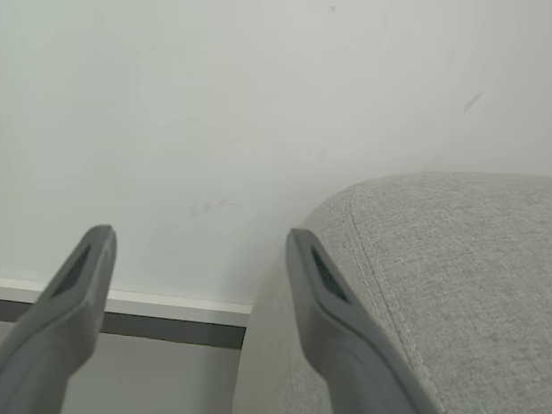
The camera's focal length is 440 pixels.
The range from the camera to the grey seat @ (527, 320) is 18 cm.
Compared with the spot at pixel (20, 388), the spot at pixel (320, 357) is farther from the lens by 2 cm.
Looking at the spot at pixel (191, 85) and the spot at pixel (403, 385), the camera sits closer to the spot at pixel (403, 385).
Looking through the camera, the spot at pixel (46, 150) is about 41 cm away.
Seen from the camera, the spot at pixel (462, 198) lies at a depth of 25 cm.
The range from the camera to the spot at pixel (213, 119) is 41 cm.
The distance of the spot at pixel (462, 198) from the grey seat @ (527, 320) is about 9 cm.
